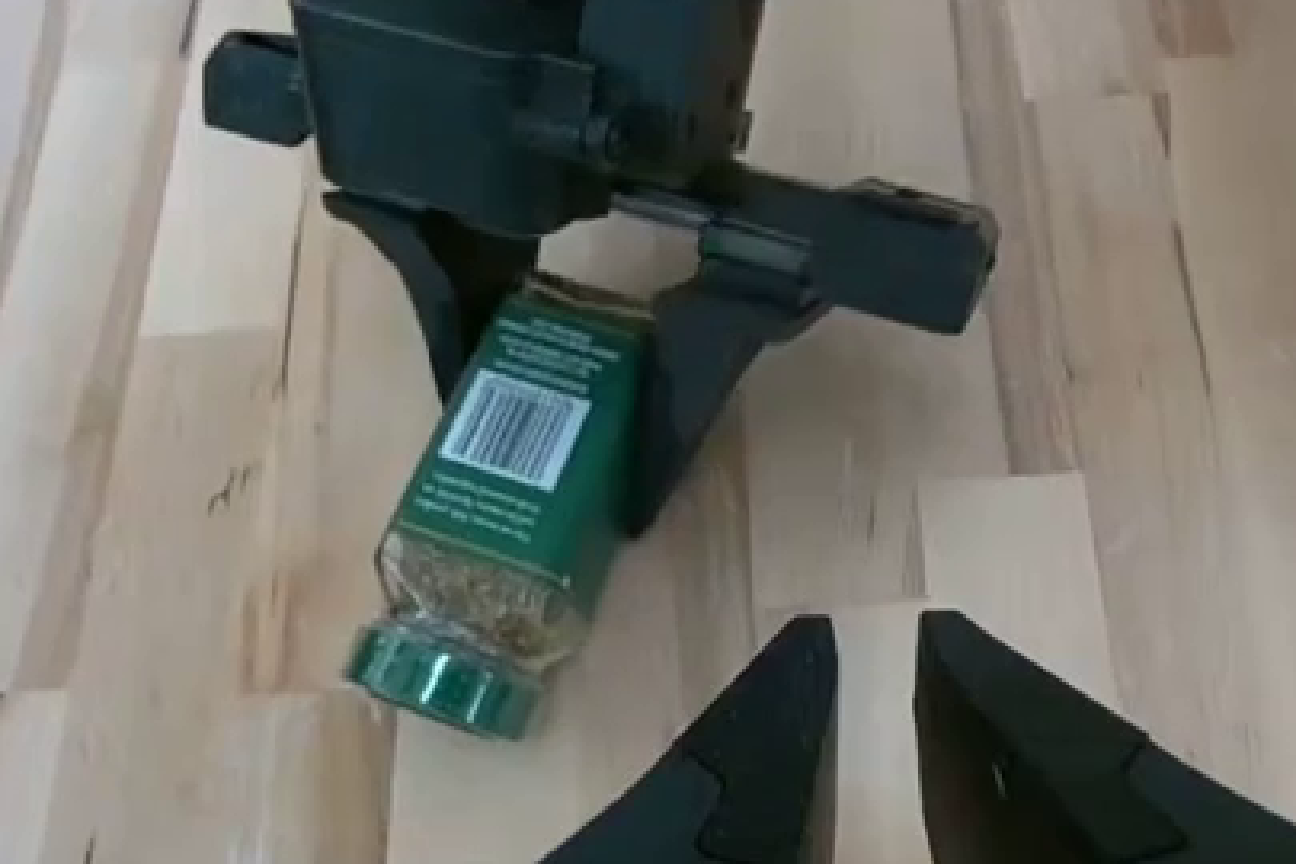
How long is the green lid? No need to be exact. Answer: ~0.04 m
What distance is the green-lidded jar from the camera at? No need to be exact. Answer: ~0.23 m
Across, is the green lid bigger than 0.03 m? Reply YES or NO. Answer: NO
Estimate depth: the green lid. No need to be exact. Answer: ~0.23 m
